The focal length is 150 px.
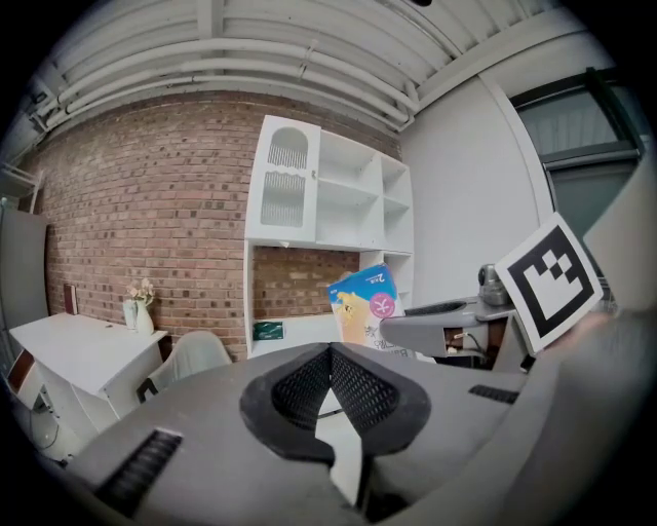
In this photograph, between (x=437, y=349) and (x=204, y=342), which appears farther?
(x=204, y=342)

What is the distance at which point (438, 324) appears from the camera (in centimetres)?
10.7

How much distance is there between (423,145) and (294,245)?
1.550 meters

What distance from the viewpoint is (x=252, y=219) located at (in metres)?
0.591

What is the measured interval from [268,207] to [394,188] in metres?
0.985

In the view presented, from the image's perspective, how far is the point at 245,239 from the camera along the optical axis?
23.39 inches

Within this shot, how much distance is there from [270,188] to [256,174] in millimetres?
90

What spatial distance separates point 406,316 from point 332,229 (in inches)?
36.06

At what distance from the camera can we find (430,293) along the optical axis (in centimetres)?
115.9

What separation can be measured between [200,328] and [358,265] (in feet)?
3.839

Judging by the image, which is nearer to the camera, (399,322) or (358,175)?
(399,322)

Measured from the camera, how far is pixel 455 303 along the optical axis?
5.63 inches

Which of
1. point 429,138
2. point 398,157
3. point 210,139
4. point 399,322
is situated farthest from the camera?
point 398,157

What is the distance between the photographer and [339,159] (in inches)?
38.17

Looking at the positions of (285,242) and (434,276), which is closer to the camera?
(285,242)

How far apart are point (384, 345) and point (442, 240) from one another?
127.3 centimetres

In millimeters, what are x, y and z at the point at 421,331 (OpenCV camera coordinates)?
(81, 62, 119)

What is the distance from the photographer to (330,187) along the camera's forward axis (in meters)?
0.798

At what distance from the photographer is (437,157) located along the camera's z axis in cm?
105.1

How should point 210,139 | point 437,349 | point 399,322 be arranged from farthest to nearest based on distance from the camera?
1. point 210,139
2. point 399,322
3. point 437,349

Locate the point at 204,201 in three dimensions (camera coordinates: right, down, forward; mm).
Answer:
(-765, -366, 764)

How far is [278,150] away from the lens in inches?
24.97

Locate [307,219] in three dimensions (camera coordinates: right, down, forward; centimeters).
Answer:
(-10.2, -19.2, 68.5)
